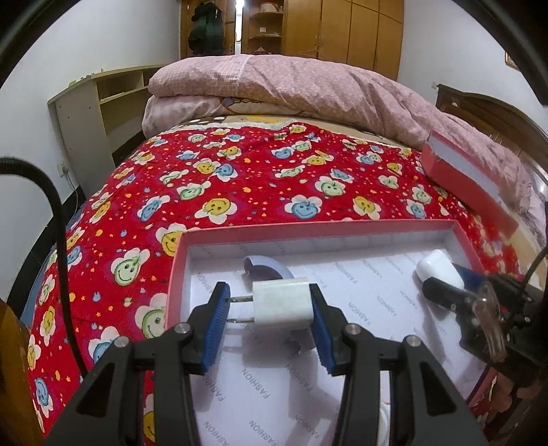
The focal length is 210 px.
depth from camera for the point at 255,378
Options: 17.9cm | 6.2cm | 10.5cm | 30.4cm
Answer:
10.5cm
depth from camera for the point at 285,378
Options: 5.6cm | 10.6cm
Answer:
10.6cm
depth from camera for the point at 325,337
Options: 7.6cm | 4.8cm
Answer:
7.6cm
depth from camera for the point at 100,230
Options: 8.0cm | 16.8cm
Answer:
16.8cm
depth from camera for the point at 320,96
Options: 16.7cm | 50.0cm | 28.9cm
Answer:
50.0cm
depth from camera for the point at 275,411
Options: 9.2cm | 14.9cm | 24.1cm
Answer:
9.2cm
